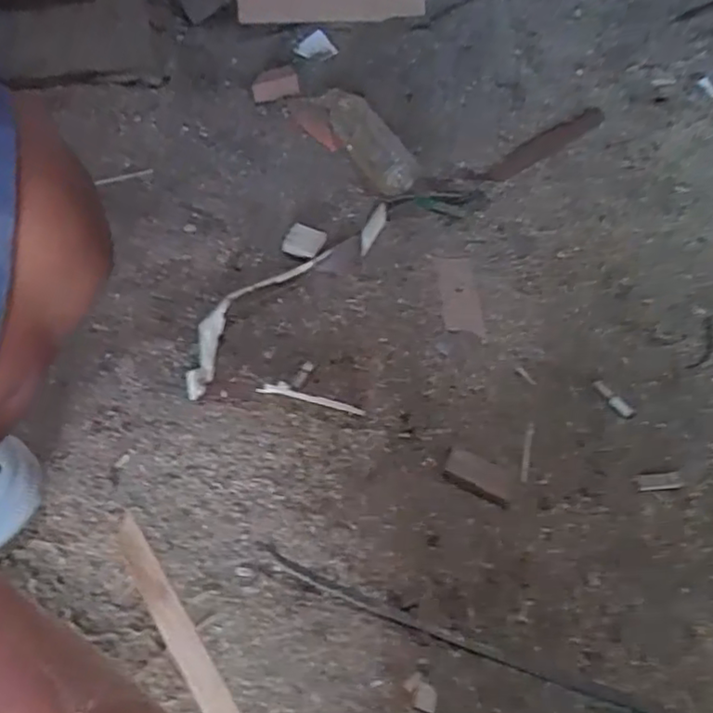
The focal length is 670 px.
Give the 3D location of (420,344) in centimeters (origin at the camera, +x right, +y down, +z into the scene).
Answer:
(7.0, -1.3, 74.3)

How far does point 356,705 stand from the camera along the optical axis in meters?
0.546

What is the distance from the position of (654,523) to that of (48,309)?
0.582 meters

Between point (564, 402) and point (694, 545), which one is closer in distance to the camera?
point (694, 545)

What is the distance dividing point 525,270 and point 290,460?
14.77 inches

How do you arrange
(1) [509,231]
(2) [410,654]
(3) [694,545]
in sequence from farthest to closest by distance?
(1) [509,231] → (3) [694,545] → (2) [410,654]

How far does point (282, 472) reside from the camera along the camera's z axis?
2.129 ft

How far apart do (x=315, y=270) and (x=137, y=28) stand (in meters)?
0.562

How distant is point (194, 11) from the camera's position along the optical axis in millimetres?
1073

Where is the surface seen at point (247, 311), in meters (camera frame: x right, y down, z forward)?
(-0.122, -0.050, 0.749)

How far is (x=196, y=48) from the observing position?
3.467ft

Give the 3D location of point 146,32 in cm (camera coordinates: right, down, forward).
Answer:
(-32.8, -50.5, 104.7)

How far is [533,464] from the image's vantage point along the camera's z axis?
26.68 inches

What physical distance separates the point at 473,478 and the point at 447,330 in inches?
6.96

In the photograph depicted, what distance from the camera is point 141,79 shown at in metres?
0.931

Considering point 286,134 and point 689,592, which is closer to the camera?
point 689,592

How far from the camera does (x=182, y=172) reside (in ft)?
2.852

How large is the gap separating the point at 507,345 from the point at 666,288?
22.7cm

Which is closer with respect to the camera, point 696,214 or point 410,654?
point 410,654

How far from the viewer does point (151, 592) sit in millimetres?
491

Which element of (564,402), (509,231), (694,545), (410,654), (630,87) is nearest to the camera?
(410,654)

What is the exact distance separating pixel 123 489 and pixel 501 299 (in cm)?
46.2

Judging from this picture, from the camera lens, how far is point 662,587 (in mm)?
611
